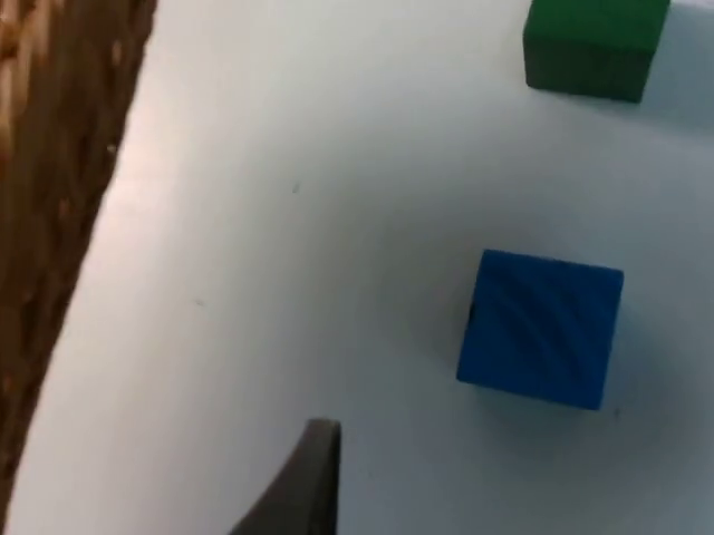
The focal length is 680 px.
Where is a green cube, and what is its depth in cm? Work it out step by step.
Location: (597, 44)
Opposite edges: (524, 33), (654, 52)
Span in pixels = √((654 - 524)² + (52 - 33)²) = 131 px
Physical span ≈ 4.8 cm
Depth = focal length × physical span / span in pixels = 680 × 4.8 / 131 = 24.9 cm
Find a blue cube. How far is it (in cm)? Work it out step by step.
Location: (541, 328)
Opposite edges: (469, 315), (611, 341)
Span in pixels = √((611 - 469)² + (341 - 315)²) = 144 px
Physical span ≈ 4.8 cm
Depth = focal length × physical span / span in pixels = 680 × 4.8 / 144 = 22.7 cm
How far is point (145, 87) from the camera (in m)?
0.364
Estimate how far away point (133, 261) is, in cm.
34.5
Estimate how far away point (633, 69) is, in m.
0.266
